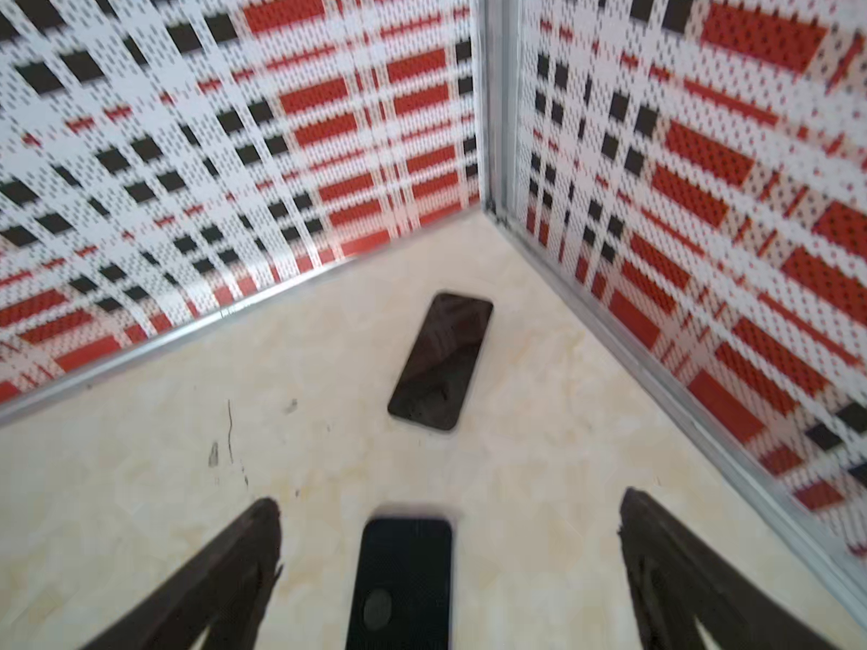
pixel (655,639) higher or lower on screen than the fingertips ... Lower.
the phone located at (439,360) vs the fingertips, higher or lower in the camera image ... Higher.
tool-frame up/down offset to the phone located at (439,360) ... Down: 106 millimeters.
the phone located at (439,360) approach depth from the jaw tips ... 235 millimeters.
